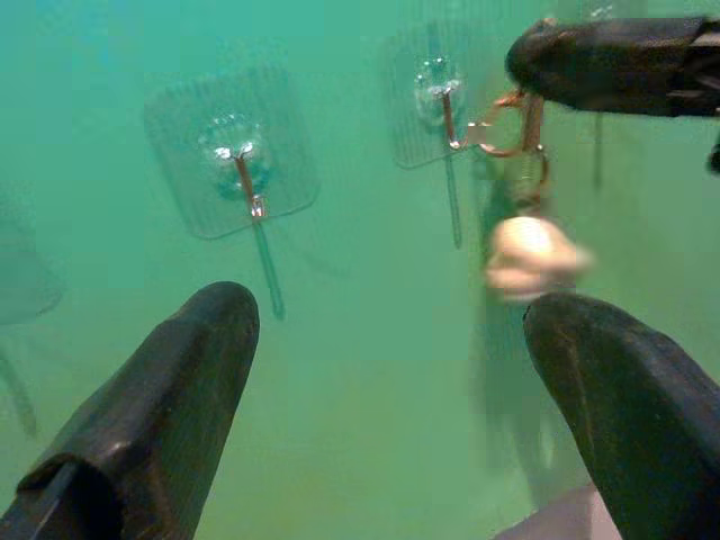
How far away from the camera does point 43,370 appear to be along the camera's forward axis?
0.162 m

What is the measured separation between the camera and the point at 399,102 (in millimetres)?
187

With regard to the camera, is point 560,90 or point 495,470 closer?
point 560,90

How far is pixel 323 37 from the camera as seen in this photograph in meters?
0.163

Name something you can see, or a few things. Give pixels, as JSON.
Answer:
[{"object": "key ring", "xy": [511, 125]}]

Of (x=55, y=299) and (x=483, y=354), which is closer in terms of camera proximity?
(x=55, y=299)

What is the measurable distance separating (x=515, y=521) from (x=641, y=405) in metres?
0.325

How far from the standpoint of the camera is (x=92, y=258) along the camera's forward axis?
0.157 metres

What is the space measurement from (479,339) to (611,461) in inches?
7.10

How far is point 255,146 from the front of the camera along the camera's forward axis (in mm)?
170

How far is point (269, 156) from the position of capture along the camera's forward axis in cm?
17.3

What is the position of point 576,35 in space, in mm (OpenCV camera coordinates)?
(68, -76, 143)

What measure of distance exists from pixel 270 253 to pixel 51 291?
0.252 ft

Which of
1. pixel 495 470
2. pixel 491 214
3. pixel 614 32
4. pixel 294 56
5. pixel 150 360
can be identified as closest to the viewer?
pixel 150 360

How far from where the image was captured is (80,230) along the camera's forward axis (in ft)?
0.500

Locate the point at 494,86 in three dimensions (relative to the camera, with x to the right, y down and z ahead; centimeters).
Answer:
(5.9, -8.3, 20.1)

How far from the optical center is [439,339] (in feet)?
0.788

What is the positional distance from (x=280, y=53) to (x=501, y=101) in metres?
0.101
